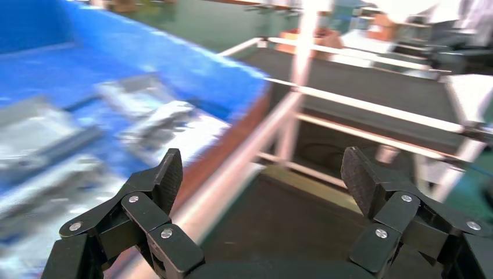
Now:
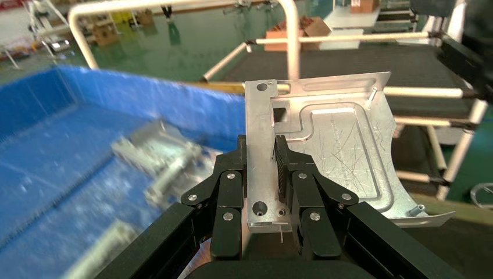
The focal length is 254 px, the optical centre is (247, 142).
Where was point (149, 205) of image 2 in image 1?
[121, 149]
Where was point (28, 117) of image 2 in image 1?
[17, 41]
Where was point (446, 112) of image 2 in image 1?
[438, 145]
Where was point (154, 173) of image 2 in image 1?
[133, 120]
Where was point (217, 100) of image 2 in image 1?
[216, 65]
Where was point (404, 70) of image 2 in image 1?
[407, 97]
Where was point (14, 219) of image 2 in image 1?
out of view
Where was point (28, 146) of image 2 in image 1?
[8, 68]
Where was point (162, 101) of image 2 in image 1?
[161, 57]
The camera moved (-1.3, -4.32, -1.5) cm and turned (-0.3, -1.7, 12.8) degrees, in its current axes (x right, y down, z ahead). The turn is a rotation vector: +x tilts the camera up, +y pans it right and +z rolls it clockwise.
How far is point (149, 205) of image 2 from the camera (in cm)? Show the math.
In image 1: (121, 149)
Lens distortion: small
Without the rotation = (121, 149) rotated by (0.3, 1.7, -12.8) degrees = (135, 174)
Parallax in y = 174 - 205 = -31 px
Pixels from centre = 174 - 142 = 32 px
Depth = (focal length * move down - pixels from centre * move ahead) / parallax = (254 * (-4.32) - 32 * (-1.5)) / (-31) = (-1097.28 - (-48)) / (-31) = -1049.28 / (-31) = 33.8 cm
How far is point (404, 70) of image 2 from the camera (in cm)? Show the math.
In image 1: (407, 97)
Lens distortion: small
Without the rotation = (407, 97) rotated by (0.3, 1.7, -12.8) degrees = (403, 59)
Parallax in y = 59 - 70 = -11 px
Pixels from centre = 59 - 142 = -83 px
Depth = (focal length * move down - pixels from centre * move ahead) / parallax = (254 * (-4.32) - (-83) * (-1.5)) / (-11) = (-1097.28 - 124.5) / (-11) = -1221.78 / (-11) = 111.1 cm
